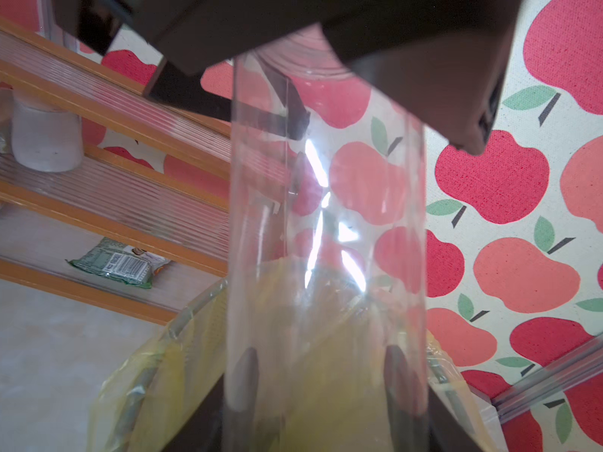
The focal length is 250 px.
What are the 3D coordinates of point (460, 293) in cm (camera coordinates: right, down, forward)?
(35.7, 14.0, 54.8)

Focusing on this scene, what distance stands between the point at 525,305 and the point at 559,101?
380mm

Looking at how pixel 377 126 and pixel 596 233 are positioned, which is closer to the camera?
pixel 377 126

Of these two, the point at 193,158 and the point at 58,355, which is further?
the point at 58,355

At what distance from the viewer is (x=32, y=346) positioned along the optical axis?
0.343 meters

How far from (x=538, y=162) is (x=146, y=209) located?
0.637 metres

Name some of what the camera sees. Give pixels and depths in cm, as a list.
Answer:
- green printed packet [118, 265]: 42.0 cm

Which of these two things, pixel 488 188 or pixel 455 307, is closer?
pixel 488 188

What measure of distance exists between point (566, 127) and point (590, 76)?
69mm

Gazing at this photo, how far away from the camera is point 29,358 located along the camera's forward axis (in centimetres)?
33.4

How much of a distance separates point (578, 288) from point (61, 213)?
2.791ft

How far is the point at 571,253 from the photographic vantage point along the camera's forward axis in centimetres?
45.0

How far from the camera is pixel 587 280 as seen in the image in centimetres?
45.9

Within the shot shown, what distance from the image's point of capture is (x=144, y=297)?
43.1 centimetres

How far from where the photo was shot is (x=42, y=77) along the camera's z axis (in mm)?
242

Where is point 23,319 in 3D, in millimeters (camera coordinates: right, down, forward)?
(-362, 113, 358)

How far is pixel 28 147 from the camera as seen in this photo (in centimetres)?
32.7

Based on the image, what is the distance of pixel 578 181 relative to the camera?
40.4cm
